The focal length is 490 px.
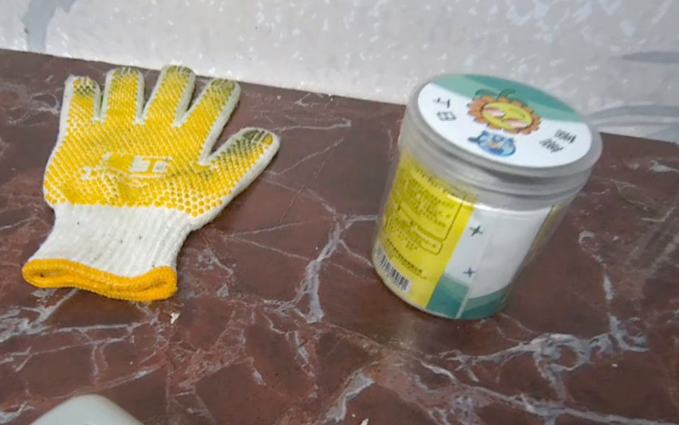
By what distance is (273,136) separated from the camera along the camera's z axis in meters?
0.355

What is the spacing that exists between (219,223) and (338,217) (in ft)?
0.243

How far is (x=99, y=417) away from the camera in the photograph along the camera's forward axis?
139 mm

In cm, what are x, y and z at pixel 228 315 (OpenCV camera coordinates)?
(-5.7, 4.9, 24.0)

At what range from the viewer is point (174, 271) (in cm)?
24.0

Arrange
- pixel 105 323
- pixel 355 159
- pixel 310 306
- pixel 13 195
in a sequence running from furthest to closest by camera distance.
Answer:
pixel 355 159 → pixel 13 195 → pixel 310 306 → pixel 105 323

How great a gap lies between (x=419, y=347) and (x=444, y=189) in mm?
74

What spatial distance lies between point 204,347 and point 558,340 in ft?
0.596

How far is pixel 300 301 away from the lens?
0.257 metres

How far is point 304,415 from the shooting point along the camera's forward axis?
208 millimetres

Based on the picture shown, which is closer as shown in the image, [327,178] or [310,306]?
[310,306]

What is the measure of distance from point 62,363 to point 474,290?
0.199 m

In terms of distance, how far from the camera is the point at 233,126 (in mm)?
368

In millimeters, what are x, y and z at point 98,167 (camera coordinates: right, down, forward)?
(-152, -26, 295)

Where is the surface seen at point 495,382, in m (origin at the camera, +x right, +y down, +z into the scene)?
(0.072, 0.076, 0.241)

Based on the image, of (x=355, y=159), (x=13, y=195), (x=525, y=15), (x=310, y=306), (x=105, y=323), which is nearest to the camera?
(x=105, y=323)

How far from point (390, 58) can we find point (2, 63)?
1.061 feet

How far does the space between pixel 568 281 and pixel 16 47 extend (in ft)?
1.601

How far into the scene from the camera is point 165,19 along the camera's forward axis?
1.413 feet

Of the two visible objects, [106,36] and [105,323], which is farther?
[106,36]

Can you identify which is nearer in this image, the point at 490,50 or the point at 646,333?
the point at 646,333

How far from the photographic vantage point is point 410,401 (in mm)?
224

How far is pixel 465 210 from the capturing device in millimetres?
227
